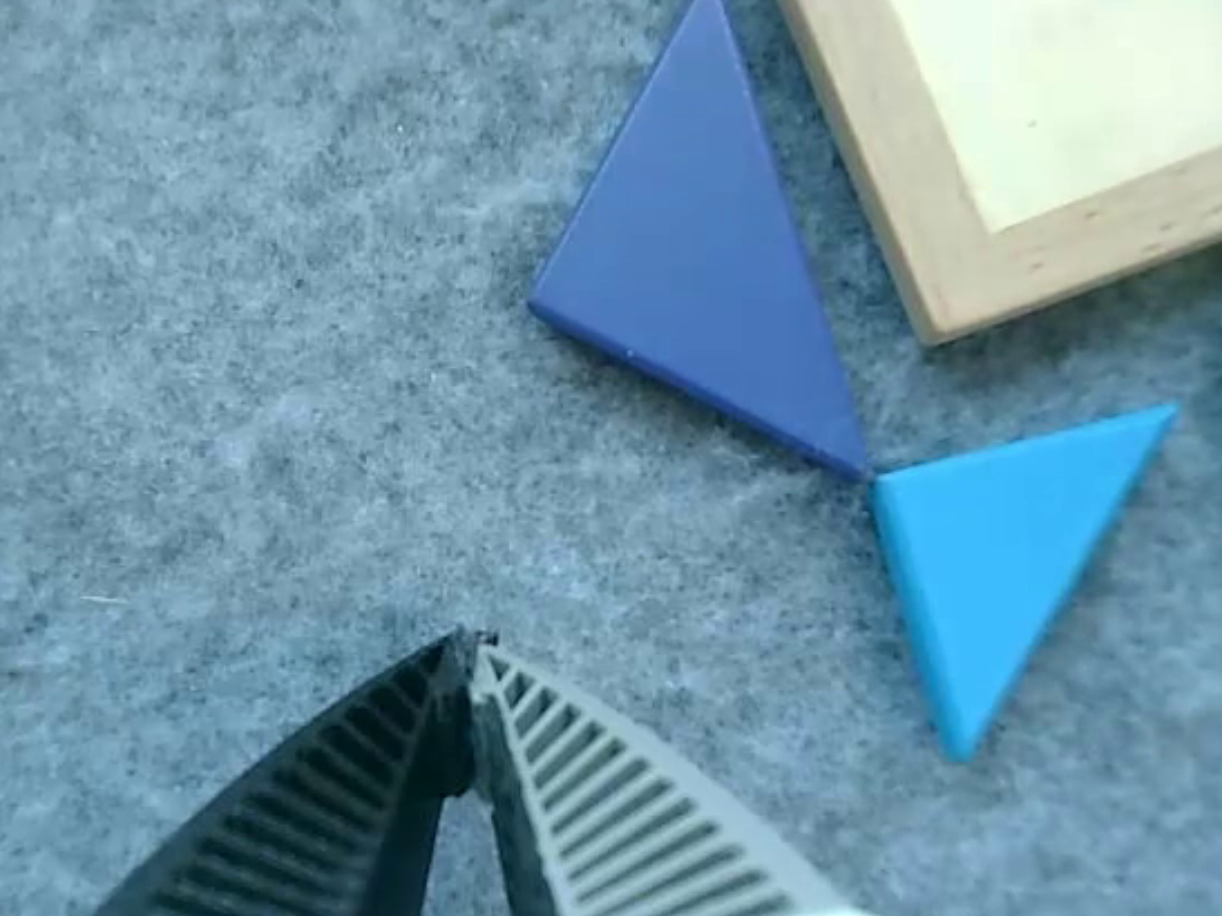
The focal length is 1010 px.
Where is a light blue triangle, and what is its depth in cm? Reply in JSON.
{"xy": [997, 557], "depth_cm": 11.4}
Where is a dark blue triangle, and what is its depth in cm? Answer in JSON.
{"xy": [707, 269], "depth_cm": 12.2}
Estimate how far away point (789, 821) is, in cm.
12.5
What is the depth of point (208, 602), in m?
0.14
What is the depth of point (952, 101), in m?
0.12
